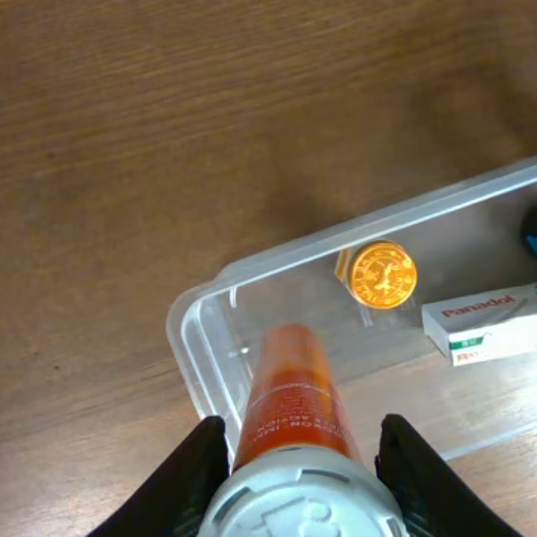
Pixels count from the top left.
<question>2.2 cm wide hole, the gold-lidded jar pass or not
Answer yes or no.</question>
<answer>No</answer>
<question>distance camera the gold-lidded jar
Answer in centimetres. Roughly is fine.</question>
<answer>Approximately 28 cm</answer>
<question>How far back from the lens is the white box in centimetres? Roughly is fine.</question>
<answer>Approximately 29 cm</answer>
